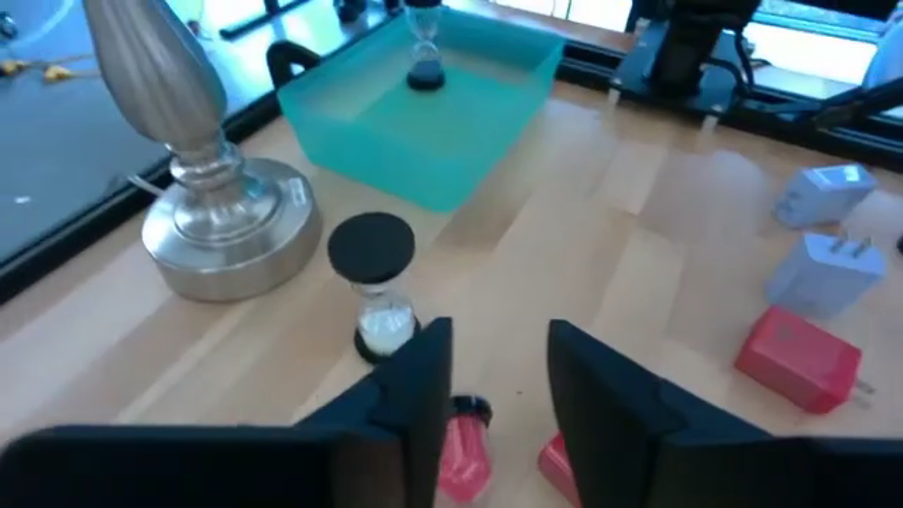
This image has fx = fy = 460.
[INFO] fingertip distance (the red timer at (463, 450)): 15 cm
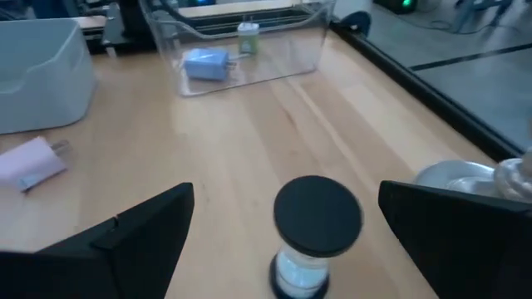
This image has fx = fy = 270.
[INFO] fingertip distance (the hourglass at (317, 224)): 4 cm
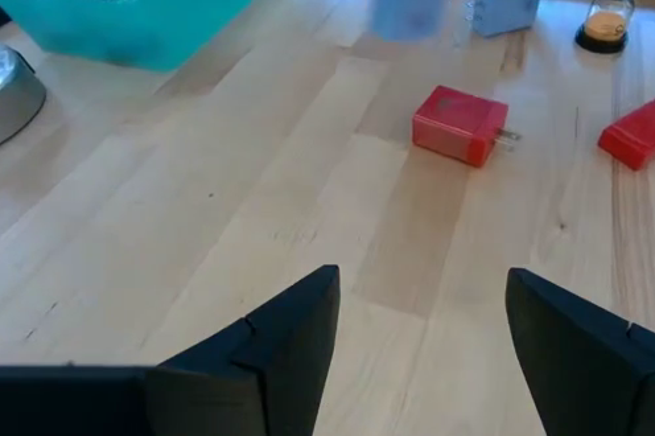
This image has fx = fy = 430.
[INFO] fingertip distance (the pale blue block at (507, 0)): 37 cm
